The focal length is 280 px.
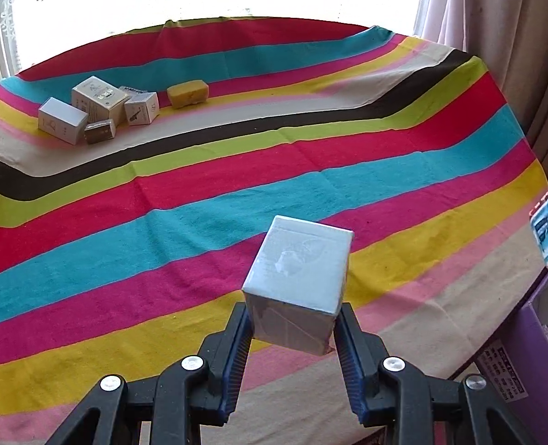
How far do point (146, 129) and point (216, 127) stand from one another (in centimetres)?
11.0

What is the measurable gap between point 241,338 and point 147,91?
46.7 centimetres

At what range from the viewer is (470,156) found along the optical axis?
1.156 ft

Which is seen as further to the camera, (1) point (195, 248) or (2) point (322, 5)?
(2) point (322, 5)

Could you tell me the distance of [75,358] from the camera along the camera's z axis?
0.146m

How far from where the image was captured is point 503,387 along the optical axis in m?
0.189

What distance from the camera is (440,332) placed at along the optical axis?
0.555 feet

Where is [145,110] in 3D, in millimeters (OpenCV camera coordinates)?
(-192, -167, 369)

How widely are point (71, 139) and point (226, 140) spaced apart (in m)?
0.248

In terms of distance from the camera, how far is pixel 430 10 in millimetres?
462

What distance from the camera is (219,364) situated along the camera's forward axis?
76 millimetres

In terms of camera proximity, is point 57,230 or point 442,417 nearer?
point 442,417

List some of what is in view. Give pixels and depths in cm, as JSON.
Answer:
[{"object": "striped table", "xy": [122, 213], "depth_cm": 24.7}, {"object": "small white box", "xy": [298, 281], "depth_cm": 8.9}, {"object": "yellow sponge", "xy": [189, 94], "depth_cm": 41.3}]

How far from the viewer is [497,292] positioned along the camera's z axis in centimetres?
19.0

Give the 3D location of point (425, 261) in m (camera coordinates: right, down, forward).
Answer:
(0.128, 0.032, 0.215)

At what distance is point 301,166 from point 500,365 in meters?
0.312

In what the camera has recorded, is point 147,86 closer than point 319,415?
No

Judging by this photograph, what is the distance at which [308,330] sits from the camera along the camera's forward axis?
3.71 inches
